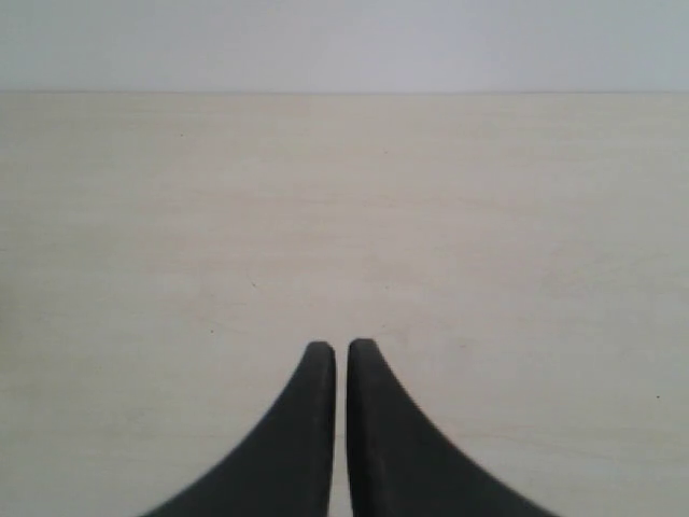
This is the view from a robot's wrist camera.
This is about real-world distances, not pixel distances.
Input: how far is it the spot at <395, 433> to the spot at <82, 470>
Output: around 10.3 inches
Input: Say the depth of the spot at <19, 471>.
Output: around 10.9 inches
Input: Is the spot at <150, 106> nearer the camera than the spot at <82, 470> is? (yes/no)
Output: no
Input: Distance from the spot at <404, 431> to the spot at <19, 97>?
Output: around 30.1 inches
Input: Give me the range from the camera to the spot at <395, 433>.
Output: around 3.1 inches
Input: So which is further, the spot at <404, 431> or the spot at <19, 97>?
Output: the spot at <19, 97>
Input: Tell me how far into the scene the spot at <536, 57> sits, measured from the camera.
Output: around 24.0 inches
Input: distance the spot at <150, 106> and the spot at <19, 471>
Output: around 18.5 inches
